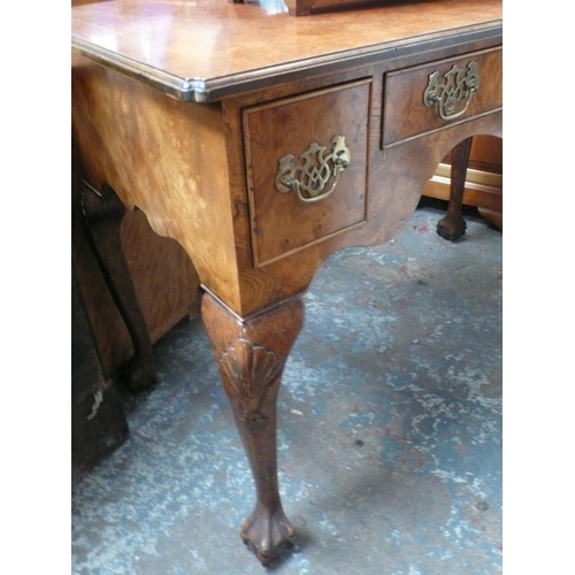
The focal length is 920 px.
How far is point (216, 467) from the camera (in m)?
1.675
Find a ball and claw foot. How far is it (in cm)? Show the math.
Location: (267, 534)
Endpoints: (255, 510), (278, 556)
Size in the image = sqrt((278 - 255)^2 + (556 - 510)^2) = 51 px
Real size: about 8.2 cm
Distance from the camera = focal length * real size / size in the image = 920 * 8.2 / 51 = 147.9 cm
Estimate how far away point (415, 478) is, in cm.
163.0
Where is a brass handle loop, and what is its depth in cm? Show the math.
Location: (314, 170)
Endpoints: (280, 191), (349, 150)
Size in the image = sqrt((349 - 280)^2 + (191 - 150)^2) = 80 px
Real size: about 10.6 cm
Distance from the camera = focal length * real size / size in the image = 920 * 10.6 / 80 = 121.9 cm
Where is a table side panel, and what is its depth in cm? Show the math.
Location: (160, 165)
Endpoints: (77, 54), (238, 305)
Size in the image = sqrt((238 - 77)^2 + (305 - 54)^2) = 298 px
Real size: about 40.8 cm
Distance from the camera = focal length * real size / size in the image = 920 * 40.8 / 298 = 126.0 cm
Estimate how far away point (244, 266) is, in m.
1.203
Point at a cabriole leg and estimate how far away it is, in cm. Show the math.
Location: (257, 404)
Endpoints: (250, 319), (270, 560)
Size in the image = sqrt((270 - 250)^2 + (560 - 319)^2) = 242 px
Real size: about 34.1 cm
Distance from the camera = focal length * real size / size in the image = 920 * 34.1 / 242 = 129.6 cm
